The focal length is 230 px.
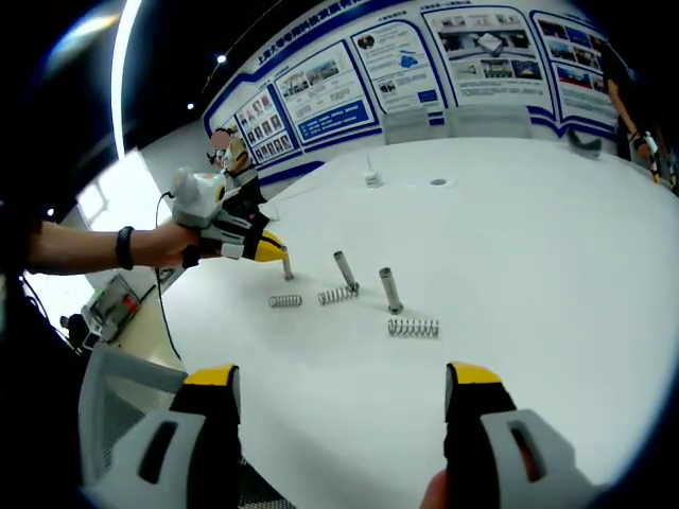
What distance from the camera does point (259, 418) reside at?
0.587ft

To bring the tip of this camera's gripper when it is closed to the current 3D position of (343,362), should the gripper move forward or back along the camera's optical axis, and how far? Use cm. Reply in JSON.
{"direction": "forward", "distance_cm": 8.4}

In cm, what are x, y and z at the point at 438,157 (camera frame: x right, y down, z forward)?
(31.0, -34.2, 62.0)

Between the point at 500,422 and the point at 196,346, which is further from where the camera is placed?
the point at 196,346

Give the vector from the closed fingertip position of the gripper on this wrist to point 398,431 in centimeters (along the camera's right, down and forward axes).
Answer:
(4.0, 7.3, 1.1)

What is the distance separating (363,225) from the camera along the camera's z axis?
1.367ft

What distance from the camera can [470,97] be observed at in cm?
128.9

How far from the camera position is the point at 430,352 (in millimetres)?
184

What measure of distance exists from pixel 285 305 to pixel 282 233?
0.265 m

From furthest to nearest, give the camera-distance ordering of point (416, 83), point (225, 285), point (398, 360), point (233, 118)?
point (233, 118)
point (416, 83)
point (225, 285)
point (398, 360)

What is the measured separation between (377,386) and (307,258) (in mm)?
266

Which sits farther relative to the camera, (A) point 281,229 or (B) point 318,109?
(B) point 318,109

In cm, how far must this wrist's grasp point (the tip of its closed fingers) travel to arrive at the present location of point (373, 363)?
8.4

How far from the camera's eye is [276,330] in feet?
0.913

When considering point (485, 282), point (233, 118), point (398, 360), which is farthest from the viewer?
point (233, 118)

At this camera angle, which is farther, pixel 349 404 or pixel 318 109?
pixel 318 109

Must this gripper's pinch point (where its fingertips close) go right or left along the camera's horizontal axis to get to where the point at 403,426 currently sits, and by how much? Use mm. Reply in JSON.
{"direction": "right", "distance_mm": 44}

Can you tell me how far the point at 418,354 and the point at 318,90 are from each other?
2.749m

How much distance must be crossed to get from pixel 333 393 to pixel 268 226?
1.754 feet

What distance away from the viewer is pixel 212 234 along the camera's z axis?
259mm

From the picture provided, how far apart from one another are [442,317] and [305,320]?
165 mm

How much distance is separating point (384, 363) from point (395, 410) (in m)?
0.050

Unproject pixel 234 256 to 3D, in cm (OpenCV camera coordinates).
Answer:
(-14.8, -0.9, 28.0)

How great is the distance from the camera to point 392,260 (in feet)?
1.011

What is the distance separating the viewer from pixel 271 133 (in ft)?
9.115

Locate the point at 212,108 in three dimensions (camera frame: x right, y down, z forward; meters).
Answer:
(-2.497, -2.948, 2.956)

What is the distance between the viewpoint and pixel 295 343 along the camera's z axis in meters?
0.249
